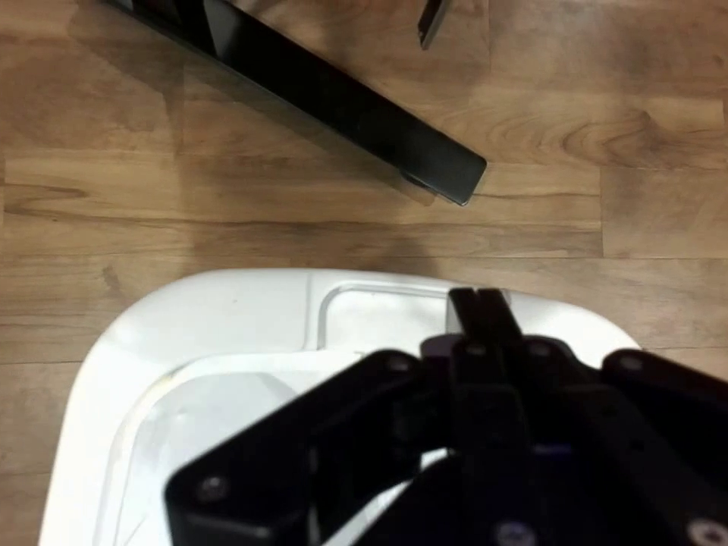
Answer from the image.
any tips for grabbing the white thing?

Approach from above and pinch its outer rim, keeping the fingers clear of the floor.

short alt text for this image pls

Gripper above white rounded plastic object

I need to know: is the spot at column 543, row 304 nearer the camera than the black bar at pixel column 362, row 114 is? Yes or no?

Yes

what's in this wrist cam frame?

A dark gripper hangs over a white, rounded-corner plastic object on a wood-look floor, with a black bar-shaped piece lying across the top of the view.

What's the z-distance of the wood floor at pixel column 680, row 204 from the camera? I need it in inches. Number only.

36.5

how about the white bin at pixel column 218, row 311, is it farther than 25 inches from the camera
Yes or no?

No

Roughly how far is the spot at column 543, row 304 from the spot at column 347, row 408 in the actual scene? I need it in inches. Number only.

8.2

